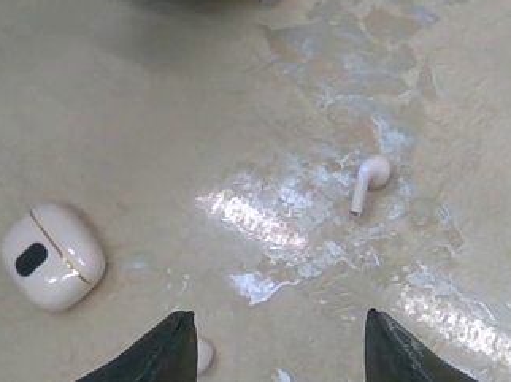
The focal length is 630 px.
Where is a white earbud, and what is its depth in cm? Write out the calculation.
Location: (375, 170)
Edges: (352, 200), (385, 159)
Span in the image = √((385 - 352)² + (200 - 159)²) = 53 px
Physical span ≈ 2.5 cm
Depth = focal length × physical span / span in the image = 630 × 2.5 / 53 = 29.7 cm
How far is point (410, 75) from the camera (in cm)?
32.3
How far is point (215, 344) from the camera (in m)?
0.31
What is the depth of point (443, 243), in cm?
29.8
